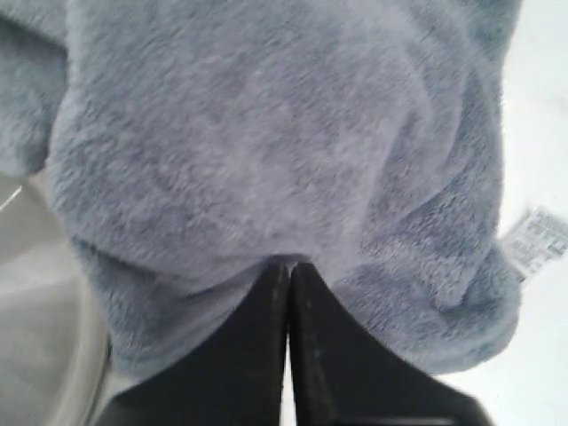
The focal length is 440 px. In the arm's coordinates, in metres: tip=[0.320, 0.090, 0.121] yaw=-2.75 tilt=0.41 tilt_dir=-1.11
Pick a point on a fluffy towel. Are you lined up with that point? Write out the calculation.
Fluffy towel: pixel (227, 135)
Spot straight below the gripper: (288, 265)
Error right in the image ≈ -0.021 m
Error up in the image ≈ 0.055 m
Image right, in the arm's axes = (cos(yaw), sin(yaw)) = (cos(-2.75), sin(-2.75)) = (-0.924, -0.382)
Image up, in the arm's axes = (-sin(yaw), cos(yaw)) = (0.382, -0.924)
Move = error right × image right + error up × image up = -0.021 × (-0.924, -0.382) + 0.055 × (0.382, -0.924) = (0.040, -0.043) m
New position = tip + move = (0.320, 0.090) + (0.040, -0.043) = (0.360, 0.047) m
Length of the move = √(0.040² + (-0.043)²) = 0.059 m
Lined up (within 0.02 m)? 0.059 ≥ 0.02, so no
